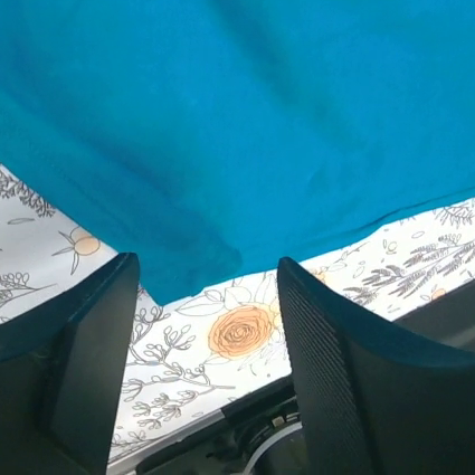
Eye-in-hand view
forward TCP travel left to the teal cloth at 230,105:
6.4 centimetres
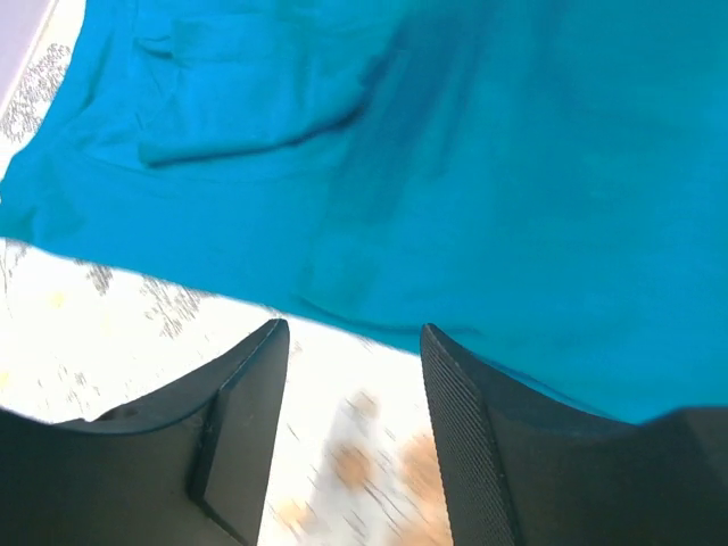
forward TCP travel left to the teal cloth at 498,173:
8.7 centimetres
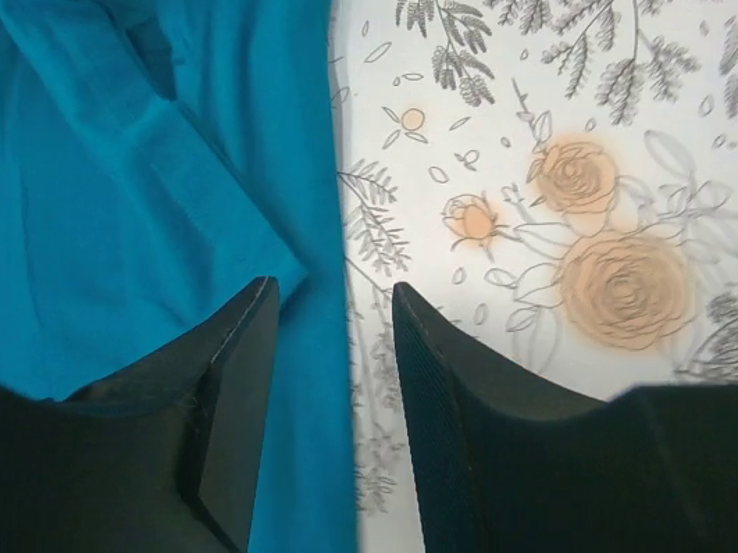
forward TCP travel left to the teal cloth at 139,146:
7.3 centimetres
